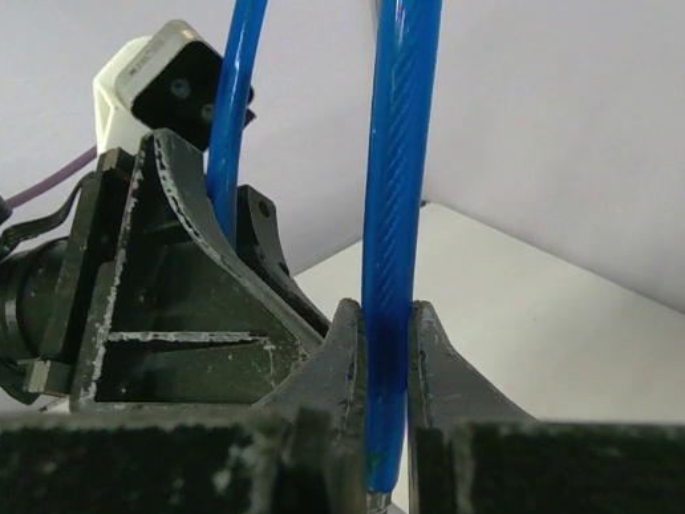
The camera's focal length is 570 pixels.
lens-to-point column 55, row 310 distance - 18.8 centimetres
dist point column 290, row 77 to point column 529, row 63 - 33.9 centimetres
distance from camera to point column 290, row 77 - 83.6 centimetres
Euclidean point column 198, row 315–point column 655, row 413 - 56.5 centimetres
point column 655, row 413 depth estimate - 57.8 centimetres
